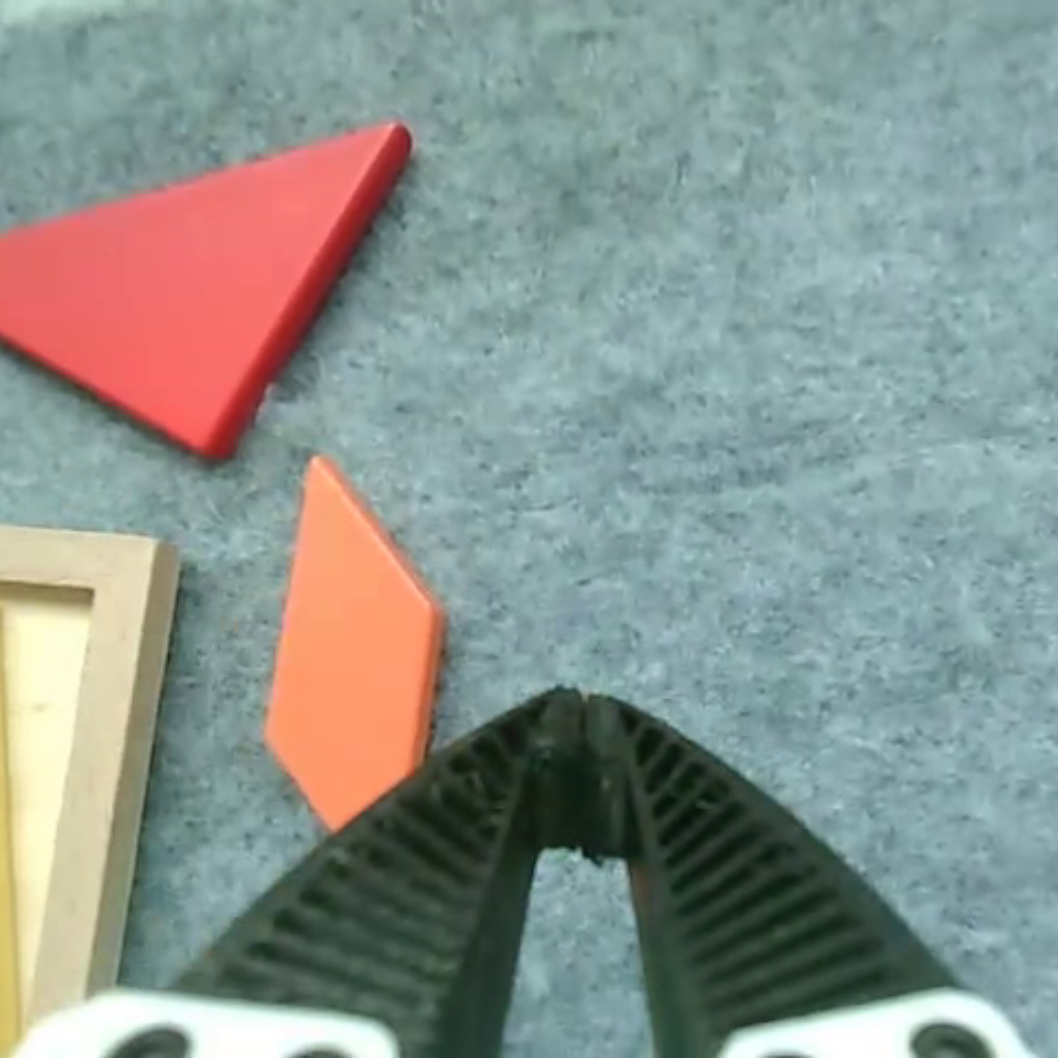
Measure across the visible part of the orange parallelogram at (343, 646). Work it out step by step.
Actual size ≈ 2.9 cm
Edges: (281, 636), (439, 662)
Size in the image = √((439 - 281)² + (662 - 636)²) = 160 px
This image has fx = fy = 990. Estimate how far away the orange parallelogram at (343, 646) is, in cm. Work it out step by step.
Distance from the camera = focal length × actual size / size in the image = 990 × 2.9 / 160 = 17.9 cm
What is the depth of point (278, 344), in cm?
17.8
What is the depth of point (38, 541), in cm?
17.2
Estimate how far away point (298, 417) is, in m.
0.18
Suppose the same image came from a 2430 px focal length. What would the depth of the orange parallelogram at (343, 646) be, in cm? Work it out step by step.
Distance from the camera = focal length × actual size / size in the image = 2430 × 2.9 / 160 = 44.0 cm
